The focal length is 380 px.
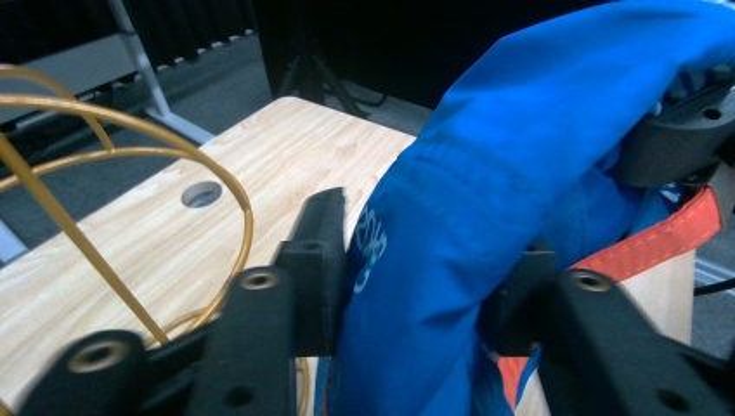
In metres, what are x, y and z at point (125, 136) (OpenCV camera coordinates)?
(-1.090, -0.325, 1.692)

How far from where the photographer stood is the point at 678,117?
0.256ft

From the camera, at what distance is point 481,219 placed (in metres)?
0.072

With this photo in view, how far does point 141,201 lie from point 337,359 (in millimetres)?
470

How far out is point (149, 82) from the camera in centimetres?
160.8

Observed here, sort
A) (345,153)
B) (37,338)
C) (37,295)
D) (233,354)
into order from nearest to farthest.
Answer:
(233,354) → (37,338) → (37,295) → (345,153)

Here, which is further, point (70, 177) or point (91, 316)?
point (70, 177)

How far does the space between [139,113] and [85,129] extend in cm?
24.0

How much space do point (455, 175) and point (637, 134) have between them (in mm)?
43

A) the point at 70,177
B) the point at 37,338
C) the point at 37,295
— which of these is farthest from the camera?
the point at 70,177

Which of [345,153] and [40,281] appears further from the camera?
[345,153]

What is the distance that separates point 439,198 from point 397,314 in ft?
0.084

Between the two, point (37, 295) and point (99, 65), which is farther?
point (99, 65)

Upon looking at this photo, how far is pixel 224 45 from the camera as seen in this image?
2.396 metres

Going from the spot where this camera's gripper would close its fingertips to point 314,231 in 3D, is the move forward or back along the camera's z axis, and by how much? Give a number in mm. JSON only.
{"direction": "back", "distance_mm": 28}

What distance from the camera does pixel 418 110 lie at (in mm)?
1754

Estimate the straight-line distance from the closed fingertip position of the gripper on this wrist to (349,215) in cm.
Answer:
32.2

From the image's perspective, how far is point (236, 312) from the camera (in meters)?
0.063

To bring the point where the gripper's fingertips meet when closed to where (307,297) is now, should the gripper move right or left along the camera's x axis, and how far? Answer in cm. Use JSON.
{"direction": "left", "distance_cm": 2.3}

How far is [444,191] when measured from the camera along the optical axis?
0.077 m

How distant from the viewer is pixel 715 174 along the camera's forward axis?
89 mm

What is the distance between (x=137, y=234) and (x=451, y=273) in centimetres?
44.5

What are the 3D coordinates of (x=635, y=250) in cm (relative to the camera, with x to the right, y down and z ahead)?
(7.0, 1.1, 9.7)

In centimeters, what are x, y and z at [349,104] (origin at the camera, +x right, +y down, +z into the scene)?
(-6.7, -42.1, 153.8)

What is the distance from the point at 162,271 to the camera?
38.5cm

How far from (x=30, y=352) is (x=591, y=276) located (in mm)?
437

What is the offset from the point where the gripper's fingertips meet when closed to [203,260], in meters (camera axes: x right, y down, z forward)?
(-0.181, 0.049, 0.281)
